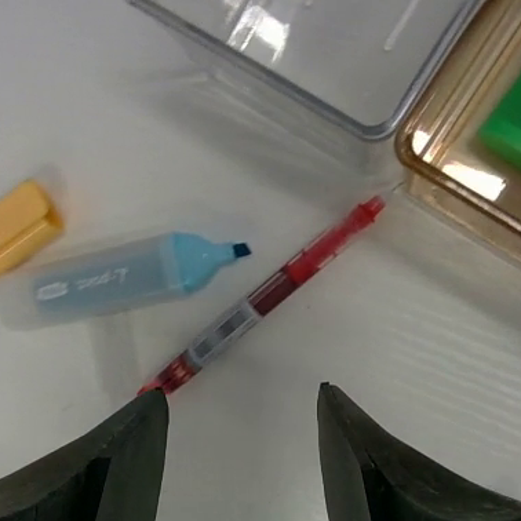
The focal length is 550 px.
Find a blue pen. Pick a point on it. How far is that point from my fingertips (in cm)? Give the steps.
Where the fingertips would meet: pixel (241, 399), depth ≈ 14.9 cm
Blue pen: pixel (161, 269), depth ≈ 19.6 cm
Ahead = object depth - fingertip depth = 19.6 - 14.9 = 4.7 cm
Right of the fingertips ≈ -3.0 cm
Down from the fingertips ≈ -4.1 cm
Total distance = √(ahead² + right² + down²) = √(4.7² + (-3.0)² + (-4.1)²) = 6.9 cm
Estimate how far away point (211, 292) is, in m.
0.206
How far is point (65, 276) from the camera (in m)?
0.204
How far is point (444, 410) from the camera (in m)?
0.194
